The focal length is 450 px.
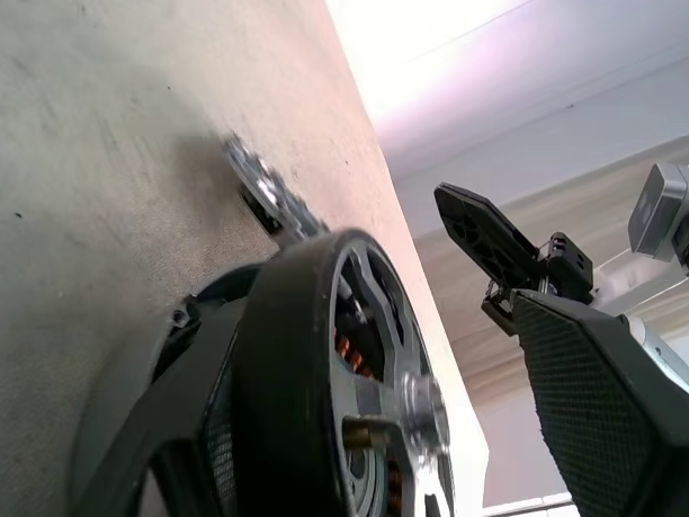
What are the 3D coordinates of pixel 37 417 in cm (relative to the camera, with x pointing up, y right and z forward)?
(-2.9, -5.5, 7.8)

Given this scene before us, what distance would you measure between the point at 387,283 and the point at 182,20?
0.470ft

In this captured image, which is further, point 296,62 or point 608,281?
point 296,62

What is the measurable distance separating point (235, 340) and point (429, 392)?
62 mm

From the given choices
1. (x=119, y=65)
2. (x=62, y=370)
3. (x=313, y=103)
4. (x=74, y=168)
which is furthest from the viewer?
(x=313, y=103)

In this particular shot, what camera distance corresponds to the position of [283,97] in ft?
0.898

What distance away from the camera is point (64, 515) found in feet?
0.249

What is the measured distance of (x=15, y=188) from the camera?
90mm

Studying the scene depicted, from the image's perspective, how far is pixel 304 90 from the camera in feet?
1.036

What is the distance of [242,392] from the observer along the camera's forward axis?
0.225ft

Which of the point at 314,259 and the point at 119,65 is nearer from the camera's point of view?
the point at 314,259

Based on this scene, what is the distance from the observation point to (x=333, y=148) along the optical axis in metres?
0.326

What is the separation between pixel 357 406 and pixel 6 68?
0.351 feet

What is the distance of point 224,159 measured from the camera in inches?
6.80

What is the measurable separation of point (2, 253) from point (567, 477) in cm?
11.3

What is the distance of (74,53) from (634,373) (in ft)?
0.483

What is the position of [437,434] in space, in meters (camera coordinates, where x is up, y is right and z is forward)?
(-0.045, 0.024, 0.111)

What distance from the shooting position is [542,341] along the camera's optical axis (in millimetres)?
88

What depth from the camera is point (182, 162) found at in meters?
0.148

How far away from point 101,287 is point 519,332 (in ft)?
0.319

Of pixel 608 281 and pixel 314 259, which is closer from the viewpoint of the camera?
pixel 314 259

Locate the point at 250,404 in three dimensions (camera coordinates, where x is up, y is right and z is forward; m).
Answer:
(-0.023, -0.014, 0.067)

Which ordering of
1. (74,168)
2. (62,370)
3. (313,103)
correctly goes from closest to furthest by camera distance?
(62,370) < (74,168) < (313,103)
